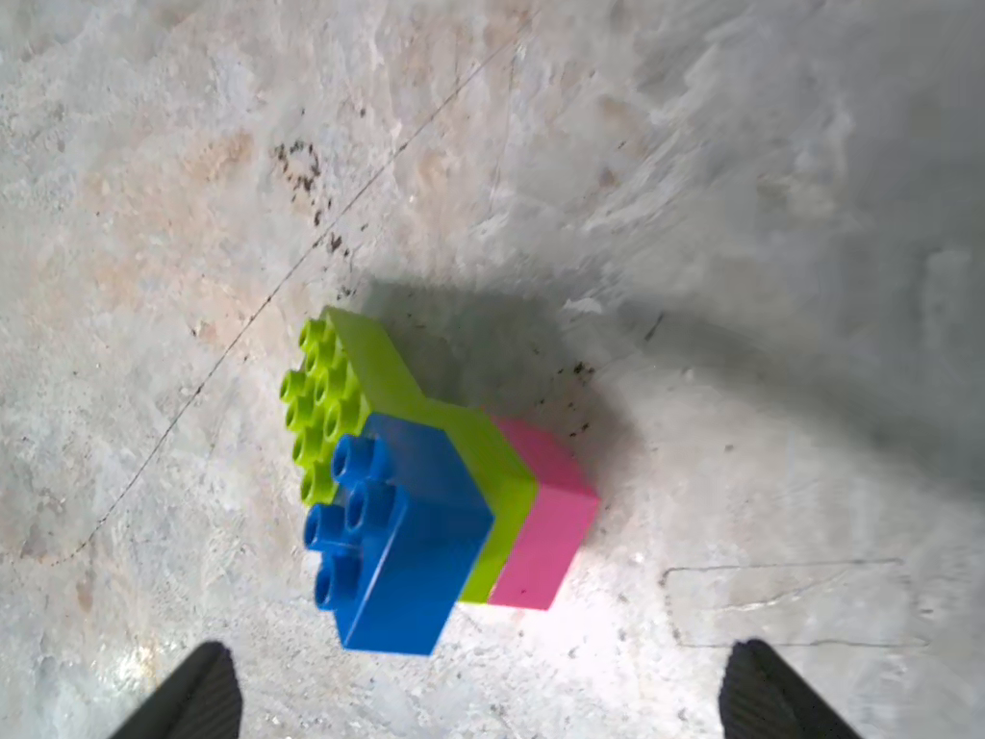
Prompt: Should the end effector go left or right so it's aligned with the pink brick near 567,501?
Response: Going by the photo, right.

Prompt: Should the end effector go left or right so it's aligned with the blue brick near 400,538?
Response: Going by the photo, left.

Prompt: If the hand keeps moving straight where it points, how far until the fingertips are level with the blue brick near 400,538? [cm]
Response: Something like 2.7 centimetres.

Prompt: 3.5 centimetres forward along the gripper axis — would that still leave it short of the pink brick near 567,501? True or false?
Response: true

